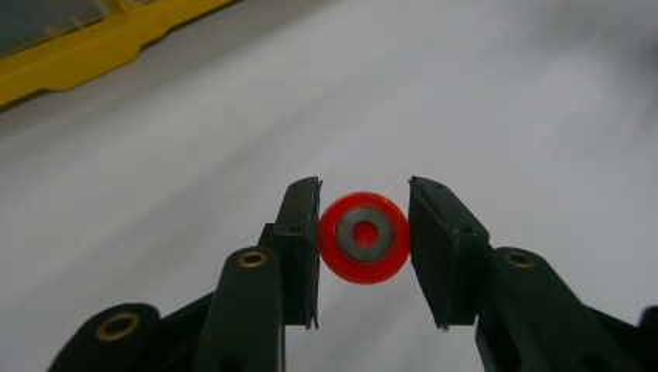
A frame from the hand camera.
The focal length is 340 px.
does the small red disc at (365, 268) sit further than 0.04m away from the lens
yes
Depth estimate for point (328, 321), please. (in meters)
0.158m
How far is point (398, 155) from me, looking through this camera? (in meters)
0.211m
